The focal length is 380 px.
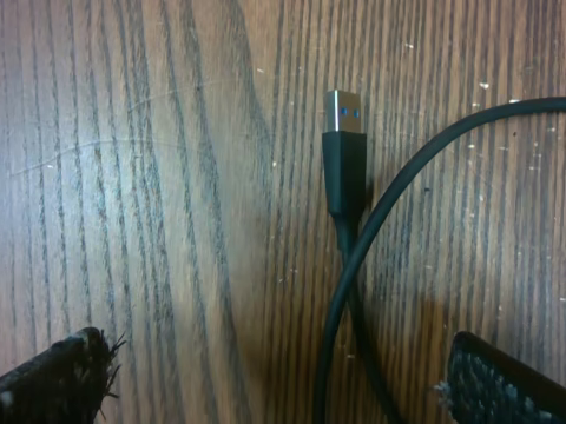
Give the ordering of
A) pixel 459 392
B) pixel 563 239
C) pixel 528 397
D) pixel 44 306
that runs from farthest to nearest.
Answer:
1. pixel 44 306
2. pixel 563 239
3. pixel 459 392
4. pixel 528 397

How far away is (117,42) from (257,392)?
0.134 metres

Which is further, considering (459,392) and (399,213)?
(399,213)

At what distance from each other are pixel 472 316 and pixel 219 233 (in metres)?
0.087

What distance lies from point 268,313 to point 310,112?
0.229 ft

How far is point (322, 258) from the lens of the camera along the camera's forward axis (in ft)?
0.421

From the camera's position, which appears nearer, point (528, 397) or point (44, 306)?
point (528, 397)

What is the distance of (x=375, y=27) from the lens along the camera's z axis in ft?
0.420

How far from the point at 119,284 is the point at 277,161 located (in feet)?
0.234

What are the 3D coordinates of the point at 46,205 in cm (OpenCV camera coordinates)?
(-8.7, -0.2, 14.1)

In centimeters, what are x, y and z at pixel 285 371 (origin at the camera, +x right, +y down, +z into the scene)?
(0.1, 5.4, 12.9)

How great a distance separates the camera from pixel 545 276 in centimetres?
12.0

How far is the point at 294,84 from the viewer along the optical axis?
131 millimetres

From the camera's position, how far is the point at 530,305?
0.394 feet

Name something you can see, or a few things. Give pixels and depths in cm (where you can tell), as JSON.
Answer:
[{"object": "silver-tipped USB plug", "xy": [343, 112], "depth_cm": 11.7}, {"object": "cord", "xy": [327, 339]}]

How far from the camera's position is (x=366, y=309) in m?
0.126

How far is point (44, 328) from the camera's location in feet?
0.459

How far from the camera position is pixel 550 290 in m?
0.119
